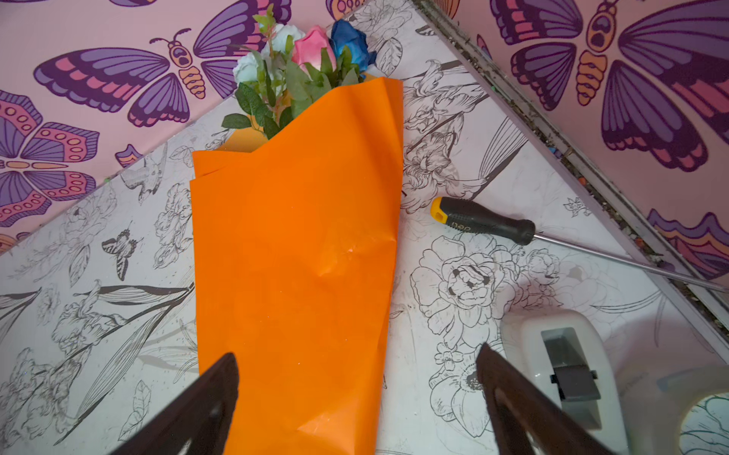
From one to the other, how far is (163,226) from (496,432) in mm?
487

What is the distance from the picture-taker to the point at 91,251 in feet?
1.451

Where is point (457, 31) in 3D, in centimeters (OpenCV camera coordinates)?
(16.3, -29.0, 41.7)

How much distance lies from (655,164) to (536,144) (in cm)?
9.6

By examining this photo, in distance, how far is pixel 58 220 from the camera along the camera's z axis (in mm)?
498

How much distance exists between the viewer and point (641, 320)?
0.711ft

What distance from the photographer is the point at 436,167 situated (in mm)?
310

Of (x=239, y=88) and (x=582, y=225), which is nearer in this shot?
(x=582, y=225)

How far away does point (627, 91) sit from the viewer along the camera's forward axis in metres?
0.230

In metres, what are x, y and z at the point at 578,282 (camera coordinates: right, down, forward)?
(0.203, 0.053, 0.237)

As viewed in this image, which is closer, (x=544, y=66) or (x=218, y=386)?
(x=218, y=386)

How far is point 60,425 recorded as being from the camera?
0.356 meters

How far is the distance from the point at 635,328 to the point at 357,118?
1.039ft

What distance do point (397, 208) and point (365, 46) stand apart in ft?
0.712

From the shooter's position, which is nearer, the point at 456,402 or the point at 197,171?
the point at 456,402

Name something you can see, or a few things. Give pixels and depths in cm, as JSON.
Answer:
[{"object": "screwdriver", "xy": [483, 222], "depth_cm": 25.2}, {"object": "white tape dispenser", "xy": [568, 366], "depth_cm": 18.3}]

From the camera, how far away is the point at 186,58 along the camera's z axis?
1.372 feet

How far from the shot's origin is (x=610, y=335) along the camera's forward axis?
0.719 feet
